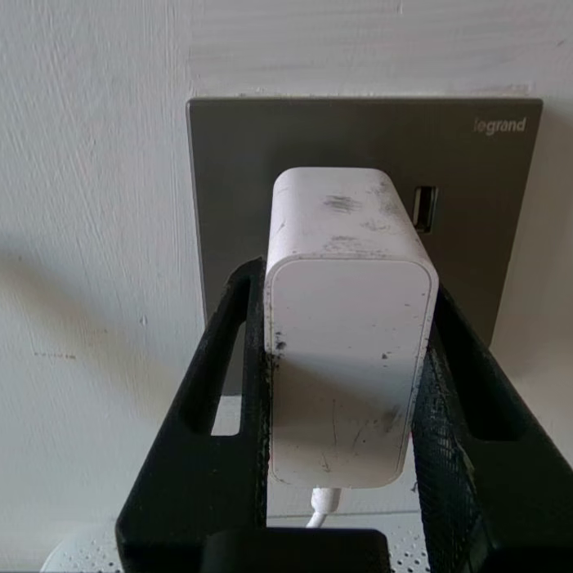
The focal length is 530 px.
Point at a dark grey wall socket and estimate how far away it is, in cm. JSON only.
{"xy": [475, 181], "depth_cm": 13.6}
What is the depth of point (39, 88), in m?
0.14
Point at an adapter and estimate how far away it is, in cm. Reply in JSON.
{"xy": [347, 328], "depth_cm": 9.7}
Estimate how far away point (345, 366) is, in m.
0.10
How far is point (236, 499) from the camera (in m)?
0.07
